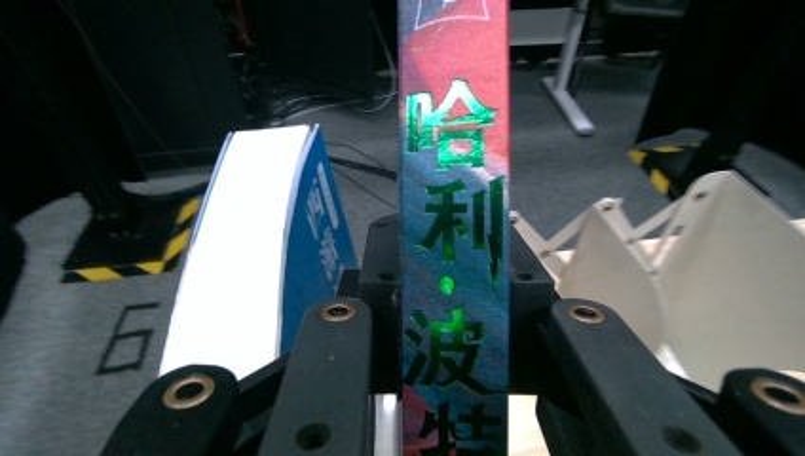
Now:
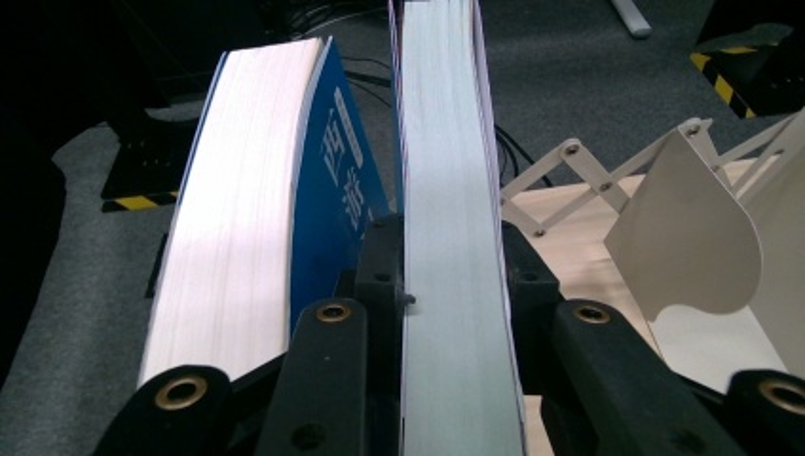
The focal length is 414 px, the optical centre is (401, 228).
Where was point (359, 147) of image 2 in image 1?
[336, 211]
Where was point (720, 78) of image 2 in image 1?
[656, 172]
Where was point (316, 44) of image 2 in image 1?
[305, 130]
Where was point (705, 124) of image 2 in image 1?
[617, 202]
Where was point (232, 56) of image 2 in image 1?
[236, 135]
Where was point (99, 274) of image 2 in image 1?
[47, 349]
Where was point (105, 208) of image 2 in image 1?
[64, 278]
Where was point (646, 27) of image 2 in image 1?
[590, 127]
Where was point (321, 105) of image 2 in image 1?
[308, 175]
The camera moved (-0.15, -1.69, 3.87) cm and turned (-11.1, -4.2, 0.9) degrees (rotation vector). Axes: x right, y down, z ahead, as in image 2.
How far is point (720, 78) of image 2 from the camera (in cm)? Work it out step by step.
Same point in image 1: (656, 172)
Lens distortion: small
Corrected for the turn = (656, 172) rotated by (11.1, 4.2, -0.9) degrees = (713, 77)
Parallax in x = 713 - 720 = -7 px, too small to triangulate
Estimated depth ≈ 134.3 cm
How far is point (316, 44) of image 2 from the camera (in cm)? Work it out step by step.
Same point in image 1: (305, 130)
Lens distortion: small
Corrected for the turn = (305, 130) rotated by (11.1, 4.2, -0.9) degrees = (329, 44)
Parallax in x = 329 - 316 = 13 px
Pixels from centre = 329 - 401 = -72 px
Depth = (focal length × move right - pixels from centre × move ahead) / parallax = (414 × (-0.15) - (-72) × 3.87) / 13 = (-62.1 - (-278.64)) / 13 = 216.54 / 13 = 16.7 cm
